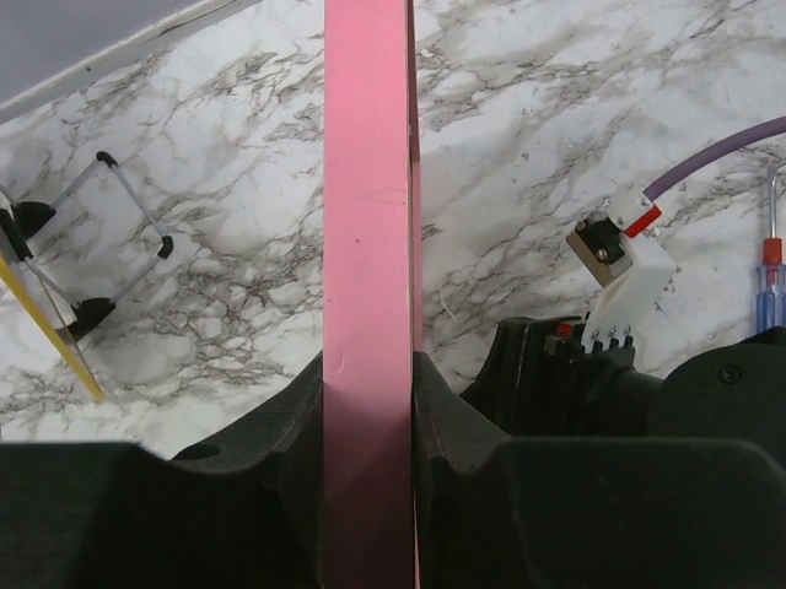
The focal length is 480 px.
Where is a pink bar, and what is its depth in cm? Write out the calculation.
Position in the image: (370, 552)
Endpoints: (324, 294), (412, 294)
Size in the image = 412 − 324 = 88 px
Actual size ≈ 2.1 cm
Distance = focal length × actual size / size in the image = 480 × 2.1 / 88 = 11.5 cm
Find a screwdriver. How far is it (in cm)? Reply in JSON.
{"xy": [768, 276], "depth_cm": 38.2}
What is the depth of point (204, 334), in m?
0.503
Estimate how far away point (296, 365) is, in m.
0.475
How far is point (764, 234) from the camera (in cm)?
39.5
